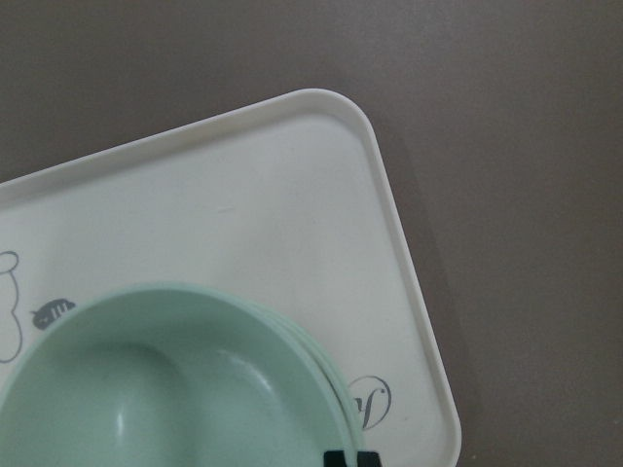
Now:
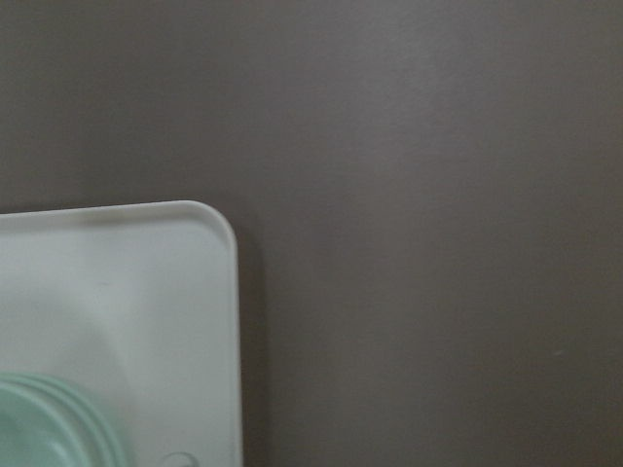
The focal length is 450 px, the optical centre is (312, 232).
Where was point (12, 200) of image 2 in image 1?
[95, 141]
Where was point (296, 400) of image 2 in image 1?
[479, 294]
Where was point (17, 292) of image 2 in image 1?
[129, 241]
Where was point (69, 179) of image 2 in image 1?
[154, 102]
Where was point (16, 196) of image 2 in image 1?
[98, 134]
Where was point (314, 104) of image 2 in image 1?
out of view
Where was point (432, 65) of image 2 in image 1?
out of view
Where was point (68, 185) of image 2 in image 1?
[154, 109]
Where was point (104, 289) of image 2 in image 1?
[227, 216]
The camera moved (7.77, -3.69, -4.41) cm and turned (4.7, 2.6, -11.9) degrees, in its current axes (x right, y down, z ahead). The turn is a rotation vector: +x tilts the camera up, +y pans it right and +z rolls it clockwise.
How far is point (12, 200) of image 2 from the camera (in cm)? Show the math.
Match in image 1: (95, 141)
Lens distortion: small
Corrected for the turn = (95, 141) rotated by (-4.7, -2.6, 11.9) degrees = (93, 132)
Disparity in x = 93 - 12 = 81 px
Pixels from centre = 93 - 312 = -219 px
Depth = (focal length × move right - pixels from centre × move ahead) / disparity = (450 × 7.77 - (-219) × (-4.41)) / 81 = (3496.5 - 965.79) / 81 = 2530.71 / 81 = 31.2 cm
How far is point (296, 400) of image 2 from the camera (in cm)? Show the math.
Match in image 1: (479, 294)
Lens distortion: small
Corrected for the turn = (479, 294) rotated by (-4.7, -2.6, 11.9) degrees = (439, 362)
Disparity in x = 439 - 296 = 143 px
Pixels from centre = 439 - 312 = 127 px
Depth = (focal length × move right - pixels from centre × move ahead) / disparity = (450 × 7.77 - 127 × (-4.41)) / 143 = (3496.5 - (-560.07)) / 143 = 4056.57 / 143 = 28.4 cm
